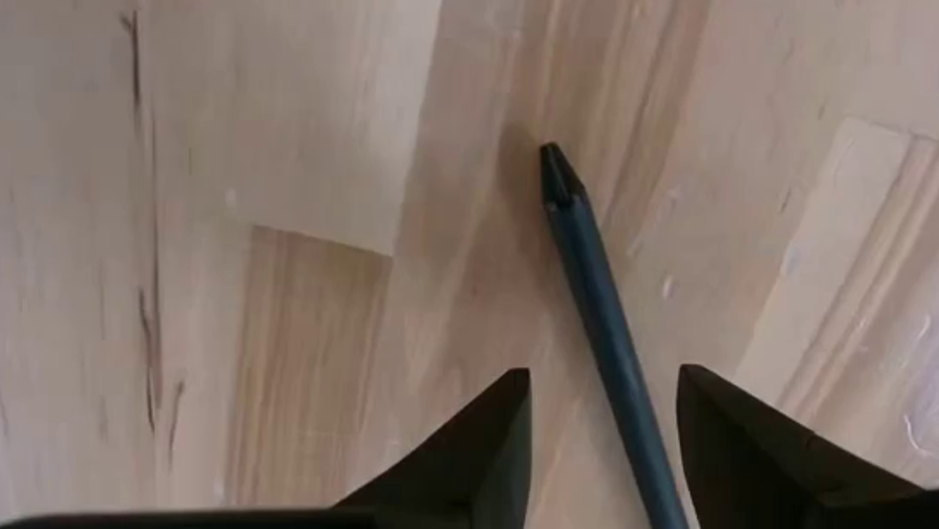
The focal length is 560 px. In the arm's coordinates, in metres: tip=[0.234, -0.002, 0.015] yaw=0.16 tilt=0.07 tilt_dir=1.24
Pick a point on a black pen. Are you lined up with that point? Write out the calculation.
Black pen: pixel (610, 354)
Spot straight below the gripper: (591, 343)
Gap right in the image: about 0.005 m
Gap up in the image: about -0.003 m
Image right, in the arm's axes = (cos(yaw), sin(yaw)) = (cos(0.16), sin(0.16)) = (0.987, 0.159)
Image up, in the arm's axes = (-sin(yaw), cos(yaw)) = (-0.159, 0.987)
Move = gap right * image right + gap up * image up = 0.005 * (0.987, 0.159) + (-0.003) * (-0.159, 0.987) = (0.005, -0.002) m
Target = tip + move = (0.234, -0.002) + (0.005, -0.002) = (0.239, -0.004) m
Distance to move = sqrt(0.005^2 + (-0.002)^2) = 0.005 m
Lined up (within 0.02 m)? 0.005 < 0.02, so yes
